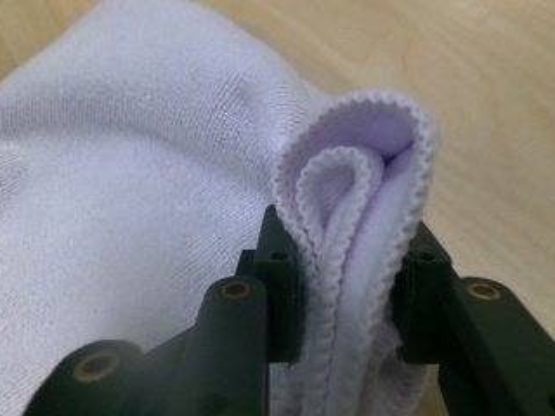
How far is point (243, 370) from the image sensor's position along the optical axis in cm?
5.1

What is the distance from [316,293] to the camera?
0.270 feet

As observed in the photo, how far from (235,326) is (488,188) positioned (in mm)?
94

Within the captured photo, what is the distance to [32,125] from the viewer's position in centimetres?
13.6

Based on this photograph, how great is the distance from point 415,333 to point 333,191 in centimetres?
3.7

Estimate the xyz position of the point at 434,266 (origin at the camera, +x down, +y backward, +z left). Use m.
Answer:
(0.011, -0.069, -0.030)

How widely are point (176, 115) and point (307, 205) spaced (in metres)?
0.062

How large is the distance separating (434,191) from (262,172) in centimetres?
5.6

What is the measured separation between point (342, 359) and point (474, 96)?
10.3 centimetres

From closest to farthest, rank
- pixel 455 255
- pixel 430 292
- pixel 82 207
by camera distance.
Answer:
1. pixel 430 292
2. pixel 455 255
3. pixel 82 207

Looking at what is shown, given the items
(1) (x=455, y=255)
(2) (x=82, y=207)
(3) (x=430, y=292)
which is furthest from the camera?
(2) (x=82, y=207)

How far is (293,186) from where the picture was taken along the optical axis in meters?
0.093

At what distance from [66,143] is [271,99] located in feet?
0.257

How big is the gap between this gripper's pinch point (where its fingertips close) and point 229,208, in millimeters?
33

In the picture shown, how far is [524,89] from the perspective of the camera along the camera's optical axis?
124 mm

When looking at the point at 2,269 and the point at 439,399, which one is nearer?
the point at 439,399

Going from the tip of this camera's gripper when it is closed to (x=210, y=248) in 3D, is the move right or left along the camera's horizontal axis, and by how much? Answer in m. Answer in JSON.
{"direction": "left", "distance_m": 0.036}

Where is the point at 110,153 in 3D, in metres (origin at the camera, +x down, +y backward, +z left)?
(-0.020, -0.139, 0.060)

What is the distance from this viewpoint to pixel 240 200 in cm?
12.0

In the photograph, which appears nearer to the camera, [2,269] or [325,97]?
[2,269]

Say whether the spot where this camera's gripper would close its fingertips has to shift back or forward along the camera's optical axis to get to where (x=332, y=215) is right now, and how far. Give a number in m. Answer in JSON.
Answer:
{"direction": "back", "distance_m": 0.022}

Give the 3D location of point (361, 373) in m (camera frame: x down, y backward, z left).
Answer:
(0.034, -0.075, -0.017)

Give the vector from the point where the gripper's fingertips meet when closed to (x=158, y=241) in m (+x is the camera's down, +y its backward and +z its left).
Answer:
(0.004, -0.008, 0.053)

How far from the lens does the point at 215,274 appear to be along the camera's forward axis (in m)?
0.110

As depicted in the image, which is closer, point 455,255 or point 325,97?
point 455,255

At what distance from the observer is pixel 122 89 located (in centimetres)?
12.7

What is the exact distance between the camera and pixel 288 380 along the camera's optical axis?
0.278 ft
